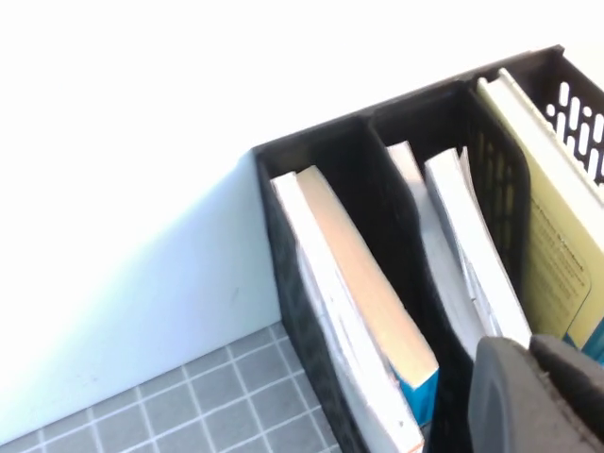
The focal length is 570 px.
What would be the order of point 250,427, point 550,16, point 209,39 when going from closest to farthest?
point 209,39, point 550,16, point 250,427

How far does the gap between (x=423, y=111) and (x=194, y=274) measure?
23.8 cm

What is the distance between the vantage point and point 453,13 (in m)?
0.400

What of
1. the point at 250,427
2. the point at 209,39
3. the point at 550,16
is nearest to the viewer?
the point at 209,39

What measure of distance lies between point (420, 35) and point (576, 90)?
0.497ft

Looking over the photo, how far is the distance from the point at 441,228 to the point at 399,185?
0.039m

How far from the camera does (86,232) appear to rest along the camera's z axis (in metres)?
0.410

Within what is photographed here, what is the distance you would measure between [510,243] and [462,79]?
0.141 meters

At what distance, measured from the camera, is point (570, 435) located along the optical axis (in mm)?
75

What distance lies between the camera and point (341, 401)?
1.479 ft

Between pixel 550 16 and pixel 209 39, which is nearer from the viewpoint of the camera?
pixel 209 39

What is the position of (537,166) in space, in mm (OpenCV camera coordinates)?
(172, -49, 413)

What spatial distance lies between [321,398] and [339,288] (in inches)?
10.95

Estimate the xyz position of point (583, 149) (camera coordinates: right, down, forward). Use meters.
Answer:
(0.237, -0.070, 0.478)

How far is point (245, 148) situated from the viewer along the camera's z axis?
41.4 centimetres

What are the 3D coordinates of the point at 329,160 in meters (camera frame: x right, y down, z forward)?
(0.025, -0.057, 0.444)

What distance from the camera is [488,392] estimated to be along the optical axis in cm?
10.0

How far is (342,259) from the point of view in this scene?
1.204 feet

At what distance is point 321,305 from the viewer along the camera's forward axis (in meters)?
0.319

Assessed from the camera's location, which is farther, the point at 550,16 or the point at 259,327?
the point at 259,327

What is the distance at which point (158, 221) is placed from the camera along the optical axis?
43.3 cm

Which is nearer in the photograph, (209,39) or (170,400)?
(209,39)

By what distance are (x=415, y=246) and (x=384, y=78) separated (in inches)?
5.16
